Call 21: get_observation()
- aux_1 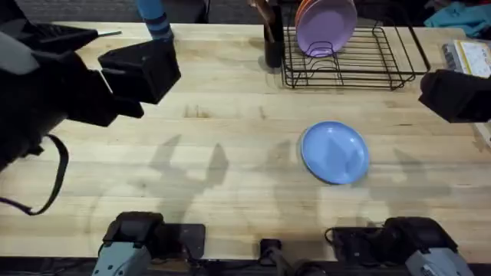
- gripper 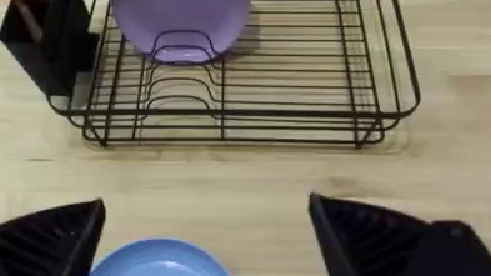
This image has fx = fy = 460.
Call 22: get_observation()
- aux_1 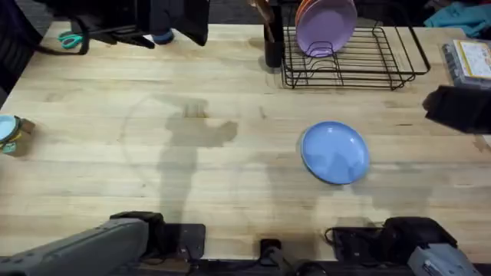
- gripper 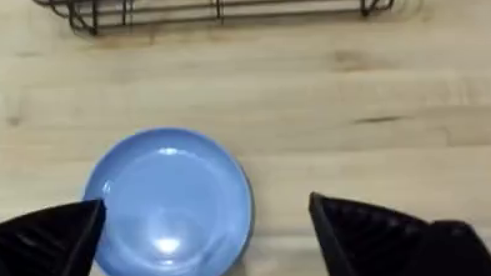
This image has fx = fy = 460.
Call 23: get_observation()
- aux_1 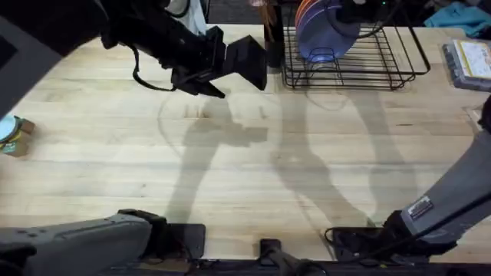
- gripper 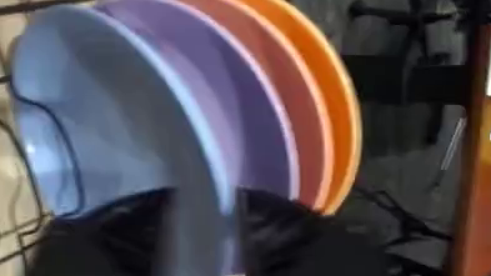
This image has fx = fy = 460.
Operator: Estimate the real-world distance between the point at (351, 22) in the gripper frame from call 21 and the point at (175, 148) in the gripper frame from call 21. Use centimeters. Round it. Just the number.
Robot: 32
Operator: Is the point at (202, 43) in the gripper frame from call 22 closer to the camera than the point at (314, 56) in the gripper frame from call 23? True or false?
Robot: False
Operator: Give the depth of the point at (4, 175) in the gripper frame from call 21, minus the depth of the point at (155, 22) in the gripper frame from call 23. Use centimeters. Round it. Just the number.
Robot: 30
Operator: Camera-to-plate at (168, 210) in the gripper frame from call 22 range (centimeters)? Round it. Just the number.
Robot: 48
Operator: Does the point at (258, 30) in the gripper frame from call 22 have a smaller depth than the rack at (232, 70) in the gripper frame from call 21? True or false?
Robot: True
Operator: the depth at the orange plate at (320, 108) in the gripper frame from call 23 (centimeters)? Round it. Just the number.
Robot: 23
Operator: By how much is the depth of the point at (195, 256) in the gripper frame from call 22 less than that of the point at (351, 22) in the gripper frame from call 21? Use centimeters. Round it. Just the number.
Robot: 22
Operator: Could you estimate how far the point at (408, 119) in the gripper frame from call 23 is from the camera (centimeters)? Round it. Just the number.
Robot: 260
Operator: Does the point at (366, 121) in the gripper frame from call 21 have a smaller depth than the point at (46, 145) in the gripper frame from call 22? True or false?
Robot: False
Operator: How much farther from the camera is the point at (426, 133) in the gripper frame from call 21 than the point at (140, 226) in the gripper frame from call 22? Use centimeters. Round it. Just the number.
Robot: 12
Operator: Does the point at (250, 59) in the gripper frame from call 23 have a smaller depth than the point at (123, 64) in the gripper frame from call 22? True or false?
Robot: True
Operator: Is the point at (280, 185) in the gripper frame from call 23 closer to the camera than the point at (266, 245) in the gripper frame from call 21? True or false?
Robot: True
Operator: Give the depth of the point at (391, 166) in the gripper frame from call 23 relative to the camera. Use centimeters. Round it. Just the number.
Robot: 253
